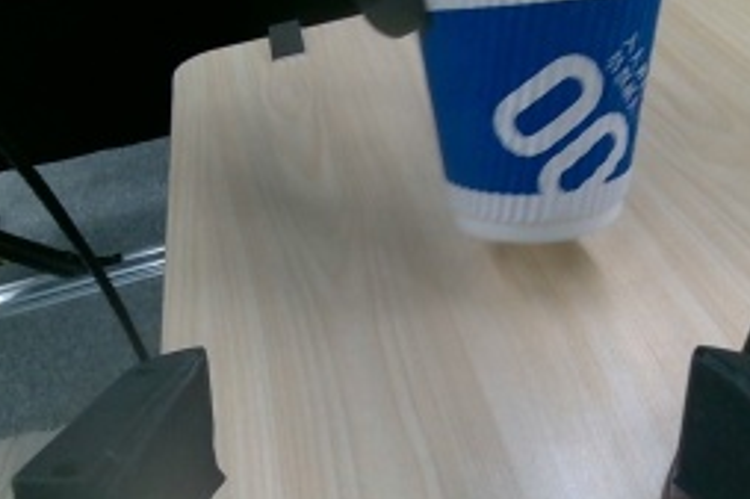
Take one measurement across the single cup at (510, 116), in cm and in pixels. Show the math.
Actual span ≈ 6.3 cm
Edge pixels: (435, 116), (639, 116)
Apparent span = 639 − 435 = 204 px
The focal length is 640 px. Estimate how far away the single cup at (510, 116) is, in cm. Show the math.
Depth = focal length × actual span / apparent span = 640 × 6.3 / 204 = 19.8 cm
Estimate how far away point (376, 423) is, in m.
0.205
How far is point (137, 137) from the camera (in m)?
1.348
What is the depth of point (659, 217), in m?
0.250
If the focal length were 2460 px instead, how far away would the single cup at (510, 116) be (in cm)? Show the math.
Depth = focal length × actual span / apparent span = 2460 × 6.3 / 204 = 76.0 cm
